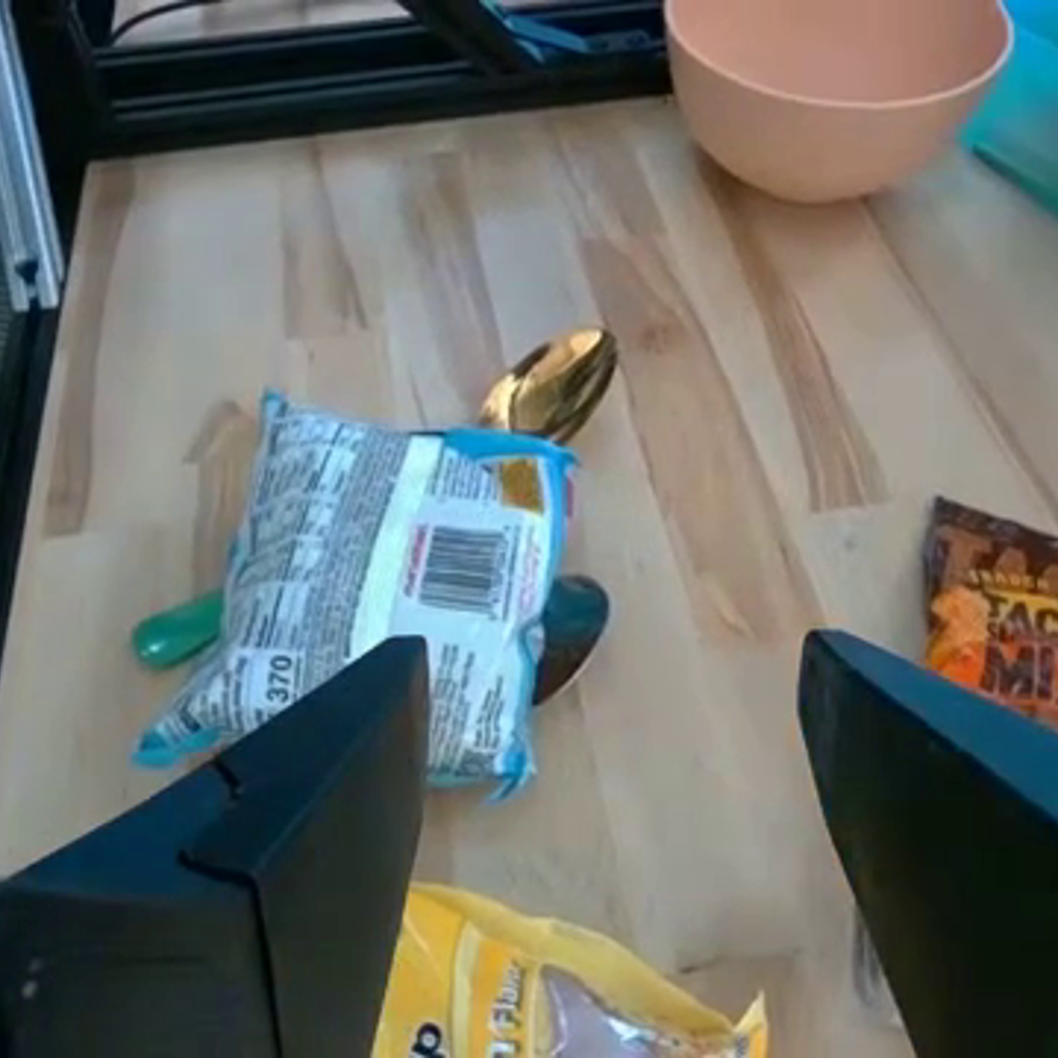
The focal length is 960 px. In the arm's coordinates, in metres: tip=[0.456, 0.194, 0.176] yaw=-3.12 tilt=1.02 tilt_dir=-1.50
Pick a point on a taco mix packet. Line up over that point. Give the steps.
Taco mix packet: pixel (1033, 615)
Where the gripper would land: (641, 984)
Offset right in the image ≈ 0.131 m
Offset up in the image ≈ 0.111 m
Image right, in the arm's axes = (cos(yaw), sin(yaw)) = (cos(-3.12), sin(-3.12)) = (-1.000, -0.022)
Image up, in the arm's axes = (-sin(yaw), cos(yaw)) = (0.022, -1.000)
Move = offset right · image right + offset up · image up = 0.131 · (-1.000, -0.022) + 0.111 · (0.022, -1.000) = (-0.129, -0.114) m
New position = tip + move = (0.456, 0.194) + (-0.129, -0.114) = (0.327, 0.080) m
Distance to move = √((-0.129)² + (-0.114)²) = 0.172 m
Already lined up (within 0.02 m)? 0.172 ≥ 0.02, so no
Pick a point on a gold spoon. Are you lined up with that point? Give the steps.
Gold spoon: pixel (551, 383)
Where the gripper would land: (641, 984)
Offset right in the image ≈ -0.022 m
Offset up in the image ≈ 0.205 m
Image right, in the arm's axes = (cos(yaw), sin(yaw)) = (cos(-3.12), sin(-3.12)) = (-1.000, -0.022)
Image up, in the arm's axes = (-sin(yaw), cos(yaw)) = (0.022, -1.000)
Move = offset right · image right + offset up · image up = -0.022 · (-1.000, -0.022) + 0.205 · (0.022, -1.000) = (0.027, -0.205) m
New position = tip + move = (0.456, 0.194) + (0.027, -0.205) = (0.483, -0.011) m
Distance to move = √(0.027² + (-0.205)²) = 0.207 m
Lined up (within 0.02 m)? 0.207 ≥ 0.02, so no
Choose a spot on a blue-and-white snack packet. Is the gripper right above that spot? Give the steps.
Blue-and-white snack packet: pixel (371, 574)
Where the gripper would land: (641, 984)
Offset right in the image ≈ -0.069 m
Offset up in the image ≈ 0.100 m
Image right, in the arm's axes = (cos(yaw), sin(yaw)) = (cos(-3.12), sin(-3.12)) = (-1.000, -0.022)
Image up, in the arm's axes = (-sin(yaw), cos(yaw)) = (0.022, -1.000)
Move = offset right · image right + offset up · image up = -0.069 · (-1.000, -0.022) + 0.100 · (0.022, -1.000) = (0.071, -0.098) m
New position = tip + move = (0.456, 0.194) + (0.071, -0.098) = (0.527, 0.096) m
Distance to move = √(0.071² + (-0.098)²) = 0.121 m
Lined up (within 0.02 m)? 0.121 ≥ 0.02, so no
